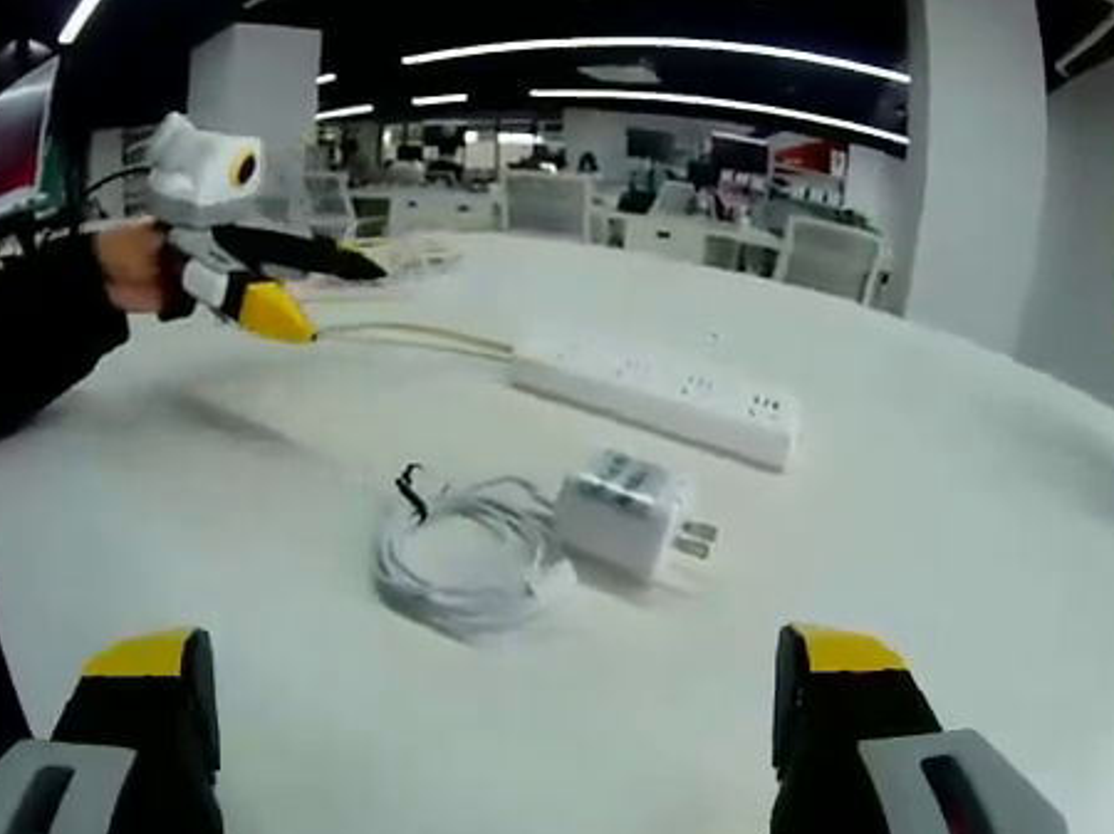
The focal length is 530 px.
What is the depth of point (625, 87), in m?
4.412
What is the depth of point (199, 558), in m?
0.191
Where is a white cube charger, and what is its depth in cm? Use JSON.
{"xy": [630, 518], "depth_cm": 19.6}
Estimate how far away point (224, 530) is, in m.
0.211
